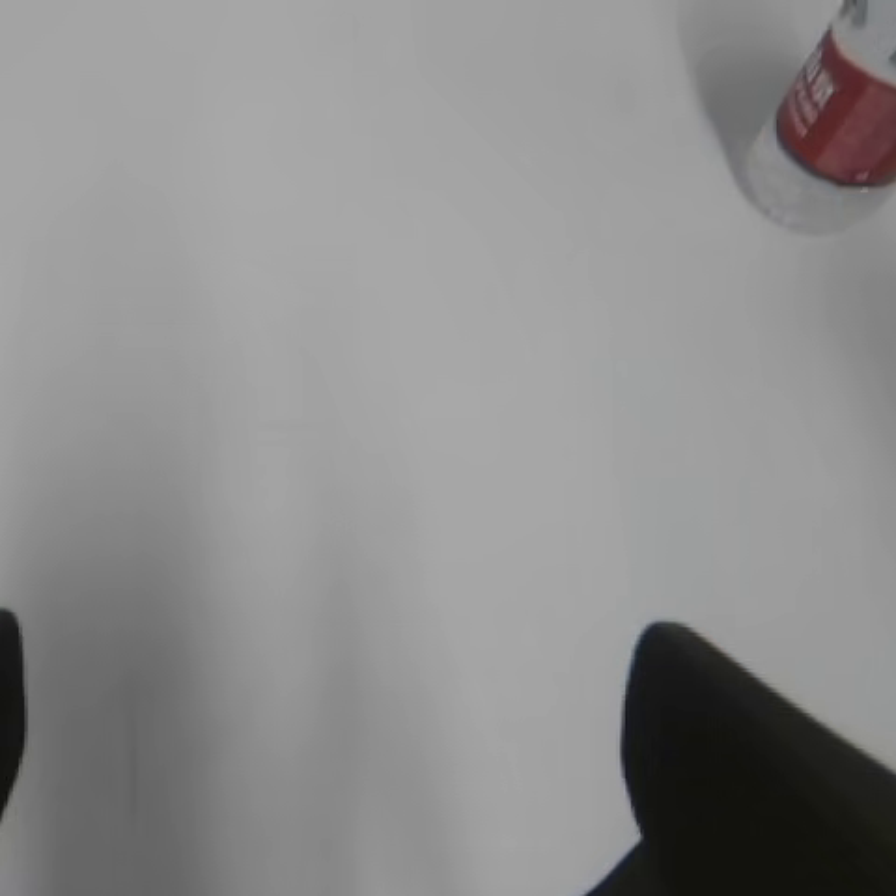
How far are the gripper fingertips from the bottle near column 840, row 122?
354mm from the fingertips.
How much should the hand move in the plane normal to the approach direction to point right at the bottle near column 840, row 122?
You'd move 202mm right and 56mm up.
